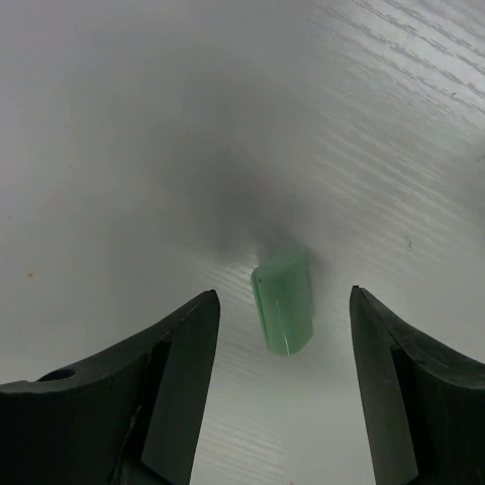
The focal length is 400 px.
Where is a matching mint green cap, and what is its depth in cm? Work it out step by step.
Pixel: (281, 283)
Edge pixels: (277, 253), (290, 354)
Apparent span = sqrt((290 - 277)^2 + (354 - 253)^2) = 102 px
True span: about 4.2 cm
Distance = focal length * true span / apparent span = 400 * 4.2 / 102 = 16.5 cm
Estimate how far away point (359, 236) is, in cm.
16.7
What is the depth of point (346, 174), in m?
0.157
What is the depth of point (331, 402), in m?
0.202
